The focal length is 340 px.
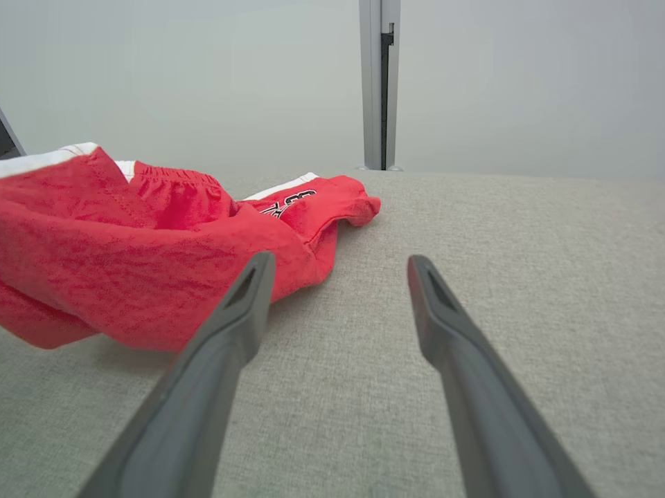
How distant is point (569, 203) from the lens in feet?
1.02

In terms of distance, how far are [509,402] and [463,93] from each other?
643 mm

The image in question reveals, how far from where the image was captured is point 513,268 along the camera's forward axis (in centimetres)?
23.8

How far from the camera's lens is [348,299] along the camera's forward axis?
22.5 centimetres

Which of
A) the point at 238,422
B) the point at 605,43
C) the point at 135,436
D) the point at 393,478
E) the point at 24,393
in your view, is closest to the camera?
the point at 135,436

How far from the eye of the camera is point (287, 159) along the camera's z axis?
0.74m

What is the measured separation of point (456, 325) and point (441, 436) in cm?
10.8

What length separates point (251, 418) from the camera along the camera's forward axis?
17.1cm

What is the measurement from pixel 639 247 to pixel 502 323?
152mm

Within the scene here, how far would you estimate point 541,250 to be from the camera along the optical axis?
25.3 centimetres

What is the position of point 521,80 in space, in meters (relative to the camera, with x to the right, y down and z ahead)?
(0.322, -0.288, 0.552)

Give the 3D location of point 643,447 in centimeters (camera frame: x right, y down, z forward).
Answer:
(14.2, 9.1, 14.3)

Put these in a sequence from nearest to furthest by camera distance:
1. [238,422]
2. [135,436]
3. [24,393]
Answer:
[135,436]
[238,422]
[24,393]

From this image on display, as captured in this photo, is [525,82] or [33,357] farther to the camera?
[525,82]

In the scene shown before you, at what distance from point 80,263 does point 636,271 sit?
0.34 metres

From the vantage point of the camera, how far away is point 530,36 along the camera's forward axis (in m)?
0.51

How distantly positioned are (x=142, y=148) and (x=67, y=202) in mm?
762

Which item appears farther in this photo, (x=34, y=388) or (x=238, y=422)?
(x=34, y=388)

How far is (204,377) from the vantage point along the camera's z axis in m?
0.07

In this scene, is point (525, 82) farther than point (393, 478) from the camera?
Yes

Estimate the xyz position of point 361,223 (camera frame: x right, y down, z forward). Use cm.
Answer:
(2.5, -2.3, 28.7)

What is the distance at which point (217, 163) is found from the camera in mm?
794

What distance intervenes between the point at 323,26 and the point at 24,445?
2.156ft
